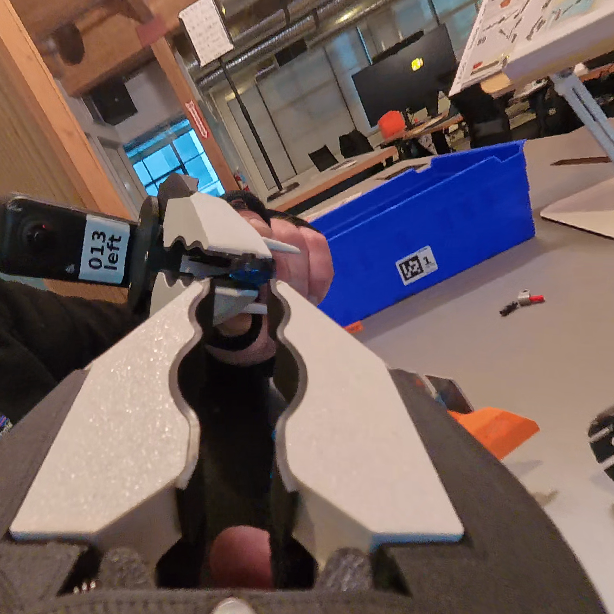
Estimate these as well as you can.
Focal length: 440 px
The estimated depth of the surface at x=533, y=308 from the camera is 39.0 centimetres.
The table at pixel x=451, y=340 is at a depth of 39.4 centimetres.
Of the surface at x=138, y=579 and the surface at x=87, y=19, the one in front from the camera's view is the surface at x=138, y=579.
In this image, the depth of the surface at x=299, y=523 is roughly 7.2 centimetres.
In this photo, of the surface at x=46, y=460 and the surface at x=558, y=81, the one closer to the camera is the surface at x=46, y=460.
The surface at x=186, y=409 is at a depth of 8.0 centimetres.
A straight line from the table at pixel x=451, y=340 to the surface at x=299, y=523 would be 34.2 centimetres long.
